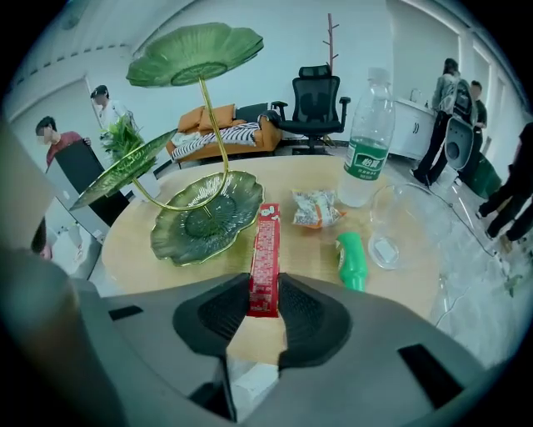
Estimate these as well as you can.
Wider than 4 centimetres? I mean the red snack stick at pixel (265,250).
No
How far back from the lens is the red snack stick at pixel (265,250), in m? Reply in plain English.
The camera is separated from the red snack stick at pixel (265,250) by 0.119 metres.
